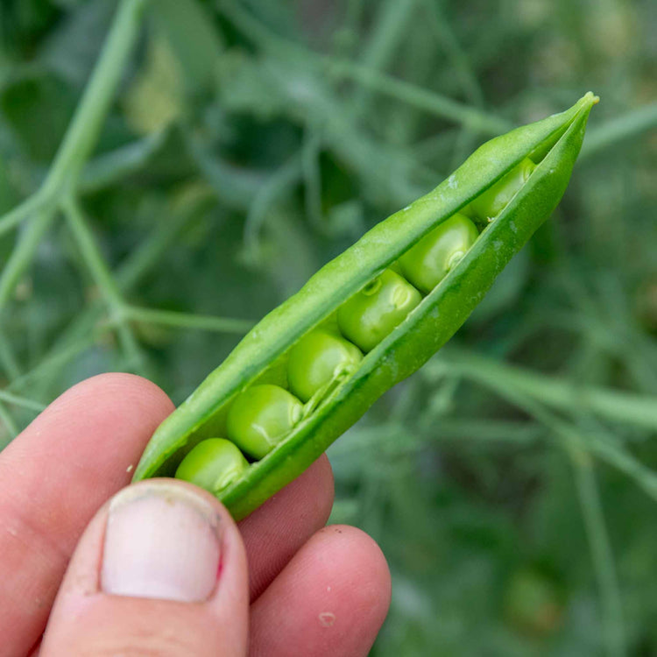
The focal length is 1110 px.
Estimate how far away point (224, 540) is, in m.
0.142
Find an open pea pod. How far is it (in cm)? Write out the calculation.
Location: (399, 338)
Edge pixels: (133, 478), (596, 100)
Size in the image = √((596 - 133)² + (478 - 100)²) = 598 px
True size ≈ 7.9 cm
Distance = focal length · true size / size in the image = 1110 · 7.9 / 598 = 14.7 cm
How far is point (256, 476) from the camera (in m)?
0.146
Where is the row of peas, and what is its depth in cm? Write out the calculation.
Location: (341, 342)
Edge pixels: (194, 482), (533, 164)
Size in the image = √((533 - 194)² + (482 - 164)²) = 465 px
True size ≈ 6.3 cm
Distance = focal length · true size / size in the image = 1110 · 6.3 / 465 = 15.0 cm
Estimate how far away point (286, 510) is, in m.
0.170
